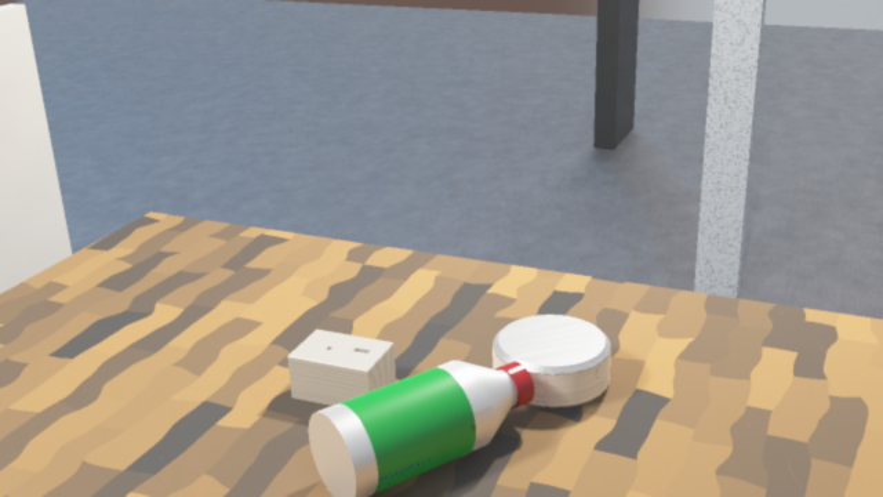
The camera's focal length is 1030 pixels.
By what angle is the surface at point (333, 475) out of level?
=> 90°
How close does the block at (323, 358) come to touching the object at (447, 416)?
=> 4.0 cm
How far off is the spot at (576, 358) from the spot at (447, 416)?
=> 12.5 cm
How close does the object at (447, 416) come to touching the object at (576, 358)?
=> 0.8 cm
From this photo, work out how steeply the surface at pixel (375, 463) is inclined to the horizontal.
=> 78°
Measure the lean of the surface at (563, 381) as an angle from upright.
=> 0°
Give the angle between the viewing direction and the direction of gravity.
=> 67°
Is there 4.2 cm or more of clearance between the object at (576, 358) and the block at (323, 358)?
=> yes
